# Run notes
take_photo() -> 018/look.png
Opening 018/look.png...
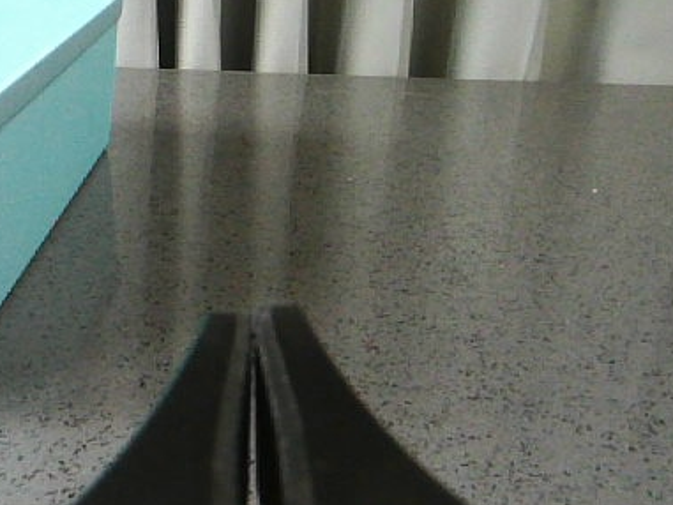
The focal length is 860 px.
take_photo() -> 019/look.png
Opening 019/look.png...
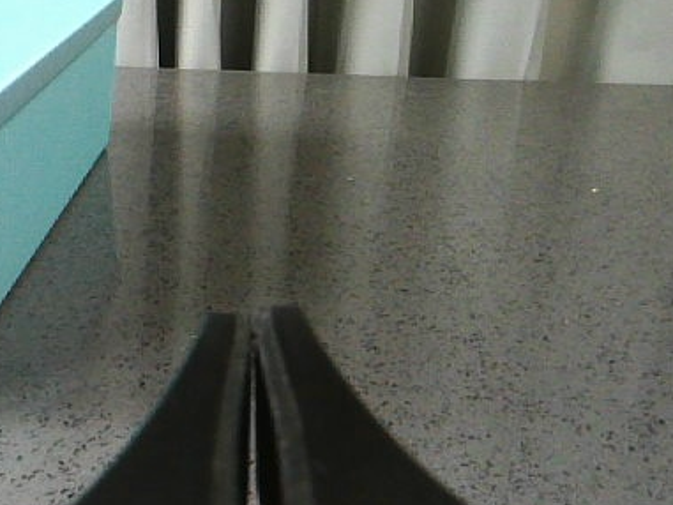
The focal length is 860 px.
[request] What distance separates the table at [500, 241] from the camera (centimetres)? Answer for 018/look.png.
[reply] 47.7 centimeters.
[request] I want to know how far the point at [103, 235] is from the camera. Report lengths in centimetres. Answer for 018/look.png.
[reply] 45.1 centimeters.
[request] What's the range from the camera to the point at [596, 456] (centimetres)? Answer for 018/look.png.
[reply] 33.0 centimeters.
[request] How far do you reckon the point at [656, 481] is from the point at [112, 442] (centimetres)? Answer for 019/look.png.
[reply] 18.8 centimeters.
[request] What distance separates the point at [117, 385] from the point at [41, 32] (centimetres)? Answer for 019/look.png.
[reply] 29.8 centimeters.
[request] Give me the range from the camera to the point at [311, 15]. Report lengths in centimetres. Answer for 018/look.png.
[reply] 76.9 centimeters.
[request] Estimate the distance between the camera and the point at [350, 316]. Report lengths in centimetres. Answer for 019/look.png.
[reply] 39.8 centimeters.
